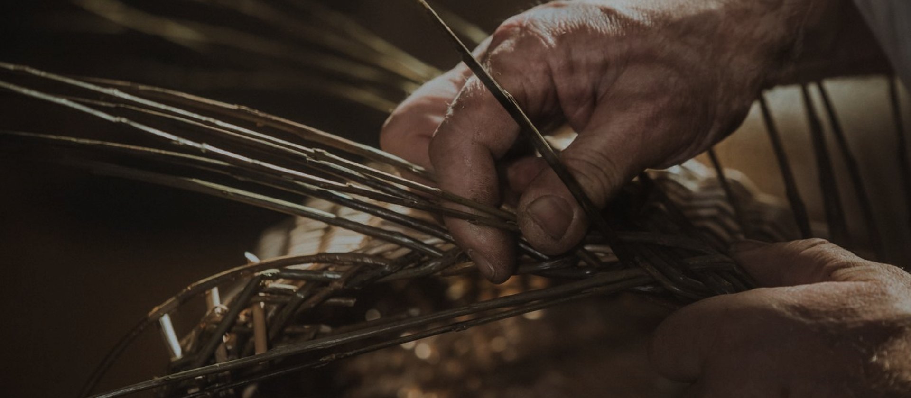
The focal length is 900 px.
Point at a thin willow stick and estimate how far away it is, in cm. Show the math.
Location: (265, 203)
Opposite edges: (93, 162), (440, 252)
Apparent span = √((440 - 93)² + (252 - 162)²) = 358 px
Actual span ≈ 14.0 cm
Distance = focal length · actual span / apparent span = 900 · 14.0 / 358 = 35.2 cm
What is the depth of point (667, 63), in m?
0.419
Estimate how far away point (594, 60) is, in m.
0.417
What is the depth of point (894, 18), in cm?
44.9
